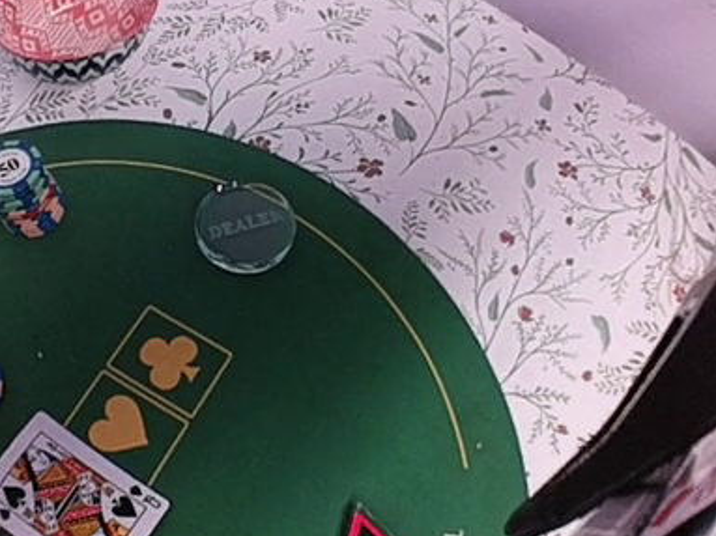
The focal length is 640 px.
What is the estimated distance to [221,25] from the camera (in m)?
0.471

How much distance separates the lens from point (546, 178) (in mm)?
465

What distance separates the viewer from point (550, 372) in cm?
38.1

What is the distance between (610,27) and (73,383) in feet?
1.864

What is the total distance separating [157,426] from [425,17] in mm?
411

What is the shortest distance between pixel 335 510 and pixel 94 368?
0.481ft

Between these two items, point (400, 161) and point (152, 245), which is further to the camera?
point (400, 161)

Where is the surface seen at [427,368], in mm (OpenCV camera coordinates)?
(40, 58, 361)

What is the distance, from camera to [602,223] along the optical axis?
457 mm

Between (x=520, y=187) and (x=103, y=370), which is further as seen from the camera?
(x=520, y=187)

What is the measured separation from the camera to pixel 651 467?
0.338ft

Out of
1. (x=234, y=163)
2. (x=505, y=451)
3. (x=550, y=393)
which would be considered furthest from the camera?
(x=234, y=163)

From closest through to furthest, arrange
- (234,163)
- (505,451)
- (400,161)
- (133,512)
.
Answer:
(133,512)
(505,451)
(234,163)
(400,161)

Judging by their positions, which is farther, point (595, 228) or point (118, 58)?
point (595, 228)

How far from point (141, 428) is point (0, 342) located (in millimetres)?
94

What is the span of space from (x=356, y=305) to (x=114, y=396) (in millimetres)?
146

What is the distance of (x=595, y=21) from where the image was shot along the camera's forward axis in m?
0.581

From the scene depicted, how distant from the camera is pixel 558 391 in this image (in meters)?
0.375

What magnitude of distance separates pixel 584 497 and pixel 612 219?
0.391m

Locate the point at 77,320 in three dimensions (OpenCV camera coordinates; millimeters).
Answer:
(-153, 27, 325)

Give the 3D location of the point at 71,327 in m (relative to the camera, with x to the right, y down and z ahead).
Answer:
(-0.156, 0.031, 0.322)

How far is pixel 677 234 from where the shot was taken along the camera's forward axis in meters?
0.475

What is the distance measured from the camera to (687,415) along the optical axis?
9.9 centimetres
